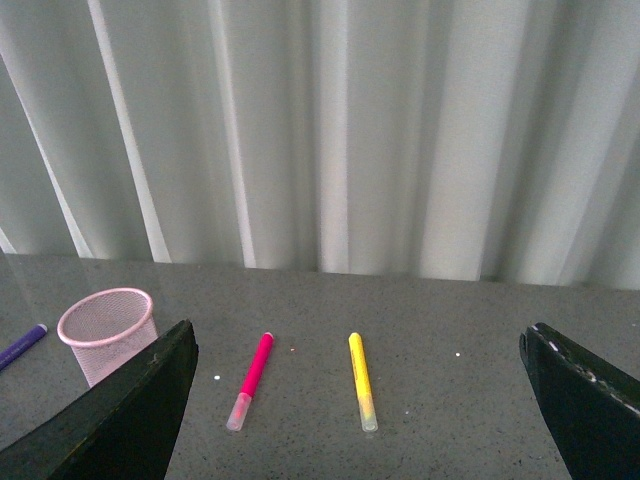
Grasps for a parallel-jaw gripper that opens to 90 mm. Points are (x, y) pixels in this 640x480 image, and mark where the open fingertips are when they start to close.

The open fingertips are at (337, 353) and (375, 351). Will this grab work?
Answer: Yes

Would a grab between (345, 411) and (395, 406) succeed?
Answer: No

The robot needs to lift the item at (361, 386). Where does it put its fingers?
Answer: [[343, 376], [375, 374]]

